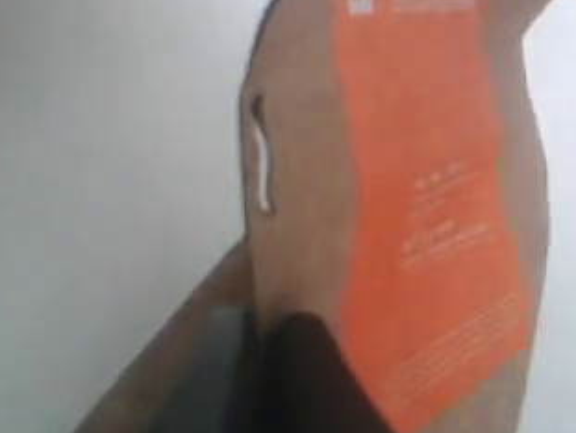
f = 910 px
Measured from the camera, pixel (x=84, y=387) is 23.1 cm away.
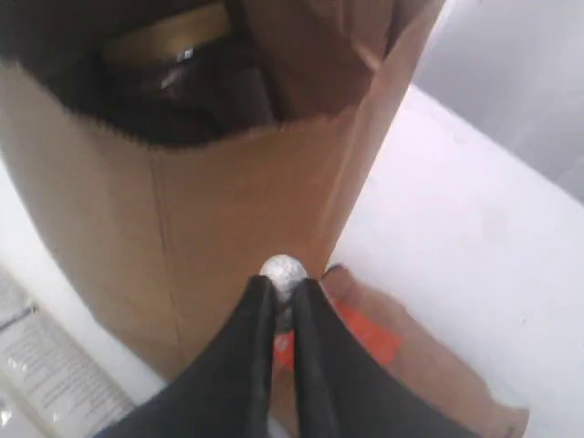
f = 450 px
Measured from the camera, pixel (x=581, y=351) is 40.7 cm away.
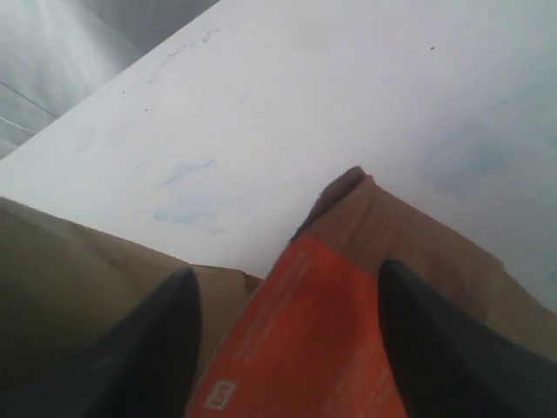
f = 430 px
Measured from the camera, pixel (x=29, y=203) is 45.6 cm away.
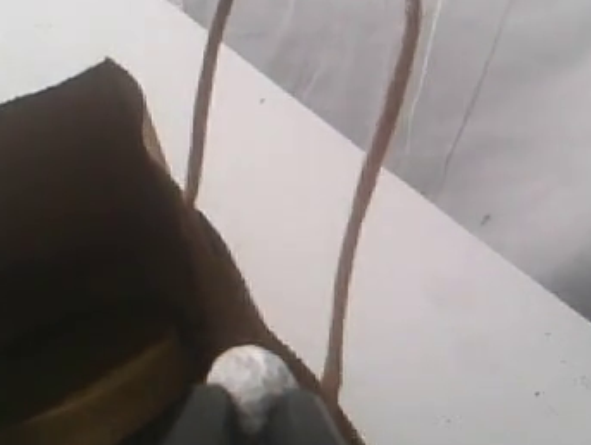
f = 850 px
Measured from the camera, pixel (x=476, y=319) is 53.5 cm away.
